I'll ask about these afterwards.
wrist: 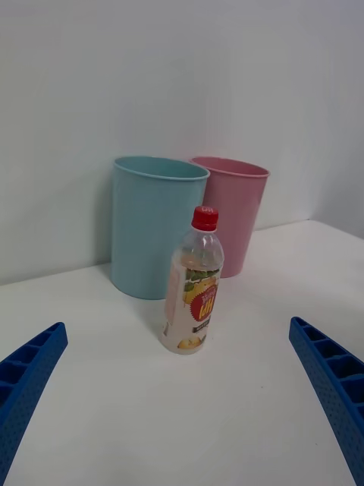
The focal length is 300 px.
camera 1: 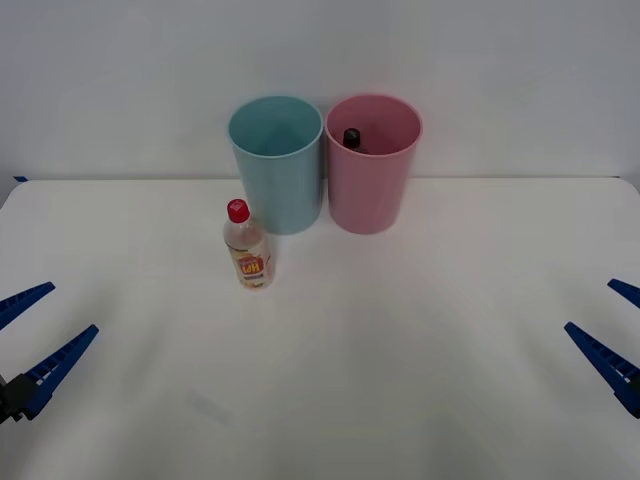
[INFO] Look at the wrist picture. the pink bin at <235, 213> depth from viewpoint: 56.7 cm
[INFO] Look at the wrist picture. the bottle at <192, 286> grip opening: 6.6 cm
